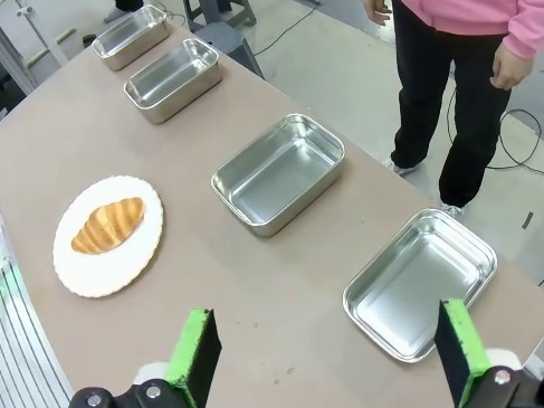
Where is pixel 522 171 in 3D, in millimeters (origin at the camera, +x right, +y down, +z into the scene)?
(1084, -143, 1510)

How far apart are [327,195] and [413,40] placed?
64.7 cm

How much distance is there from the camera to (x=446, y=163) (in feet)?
4.35

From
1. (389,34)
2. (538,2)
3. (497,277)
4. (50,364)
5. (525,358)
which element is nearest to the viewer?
(525,358)

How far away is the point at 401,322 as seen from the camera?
487mm

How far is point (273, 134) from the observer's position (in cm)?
62.6

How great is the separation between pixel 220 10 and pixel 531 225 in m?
2.18

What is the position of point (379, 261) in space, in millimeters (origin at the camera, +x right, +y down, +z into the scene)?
(134, 72, 489)

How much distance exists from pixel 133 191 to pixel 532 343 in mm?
659

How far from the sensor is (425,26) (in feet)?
2.97

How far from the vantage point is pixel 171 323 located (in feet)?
1.80

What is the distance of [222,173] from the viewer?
0.61 m

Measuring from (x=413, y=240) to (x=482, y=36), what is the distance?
0.55 m

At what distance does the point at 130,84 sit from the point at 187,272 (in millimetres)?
427

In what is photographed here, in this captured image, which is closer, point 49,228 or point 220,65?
point 49,228

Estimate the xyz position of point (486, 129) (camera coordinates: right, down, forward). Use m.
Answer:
(0.625, -0.222, 1.049)

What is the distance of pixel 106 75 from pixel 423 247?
2.627 feet

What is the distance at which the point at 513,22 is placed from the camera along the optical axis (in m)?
0.64

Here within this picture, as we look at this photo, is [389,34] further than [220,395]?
Yes

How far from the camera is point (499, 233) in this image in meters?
1.41

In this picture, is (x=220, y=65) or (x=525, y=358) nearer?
(x=525, y=358)

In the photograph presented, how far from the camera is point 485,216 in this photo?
1.46m

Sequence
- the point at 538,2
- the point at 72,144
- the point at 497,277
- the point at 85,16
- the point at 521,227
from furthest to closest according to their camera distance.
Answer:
1. the point at 85,16
2. the point at 521,227
3. the point at 72,144
4. the point at 538,2
5. the point at 497,277
